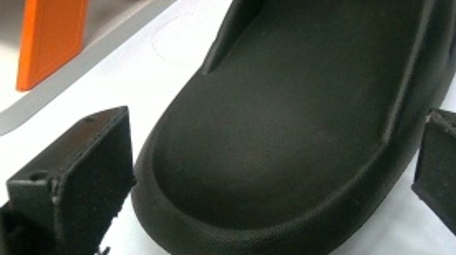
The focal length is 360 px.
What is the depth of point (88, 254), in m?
0.08
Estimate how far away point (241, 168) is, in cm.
12.5
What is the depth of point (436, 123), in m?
0.09
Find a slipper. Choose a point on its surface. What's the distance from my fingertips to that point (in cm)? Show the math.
Where the fingertips would meet: at (266, 131), depth ≈ 11.2 cm
Slipper: at (279, 149), depth ≈ 12.9 cm
Forward = object depth - fingertip depth = 12.9 - 11.2 = 1.7 cm
Right of the fingertips ≈ 0.6 cm
Down from the fingertips ≈ 0.8 cm
Distance = sqrt(forward^2 + right^2 + down^2) = sqrt(1.7^2 + 0.6^2 + 0.8^2) = 2.0 cm
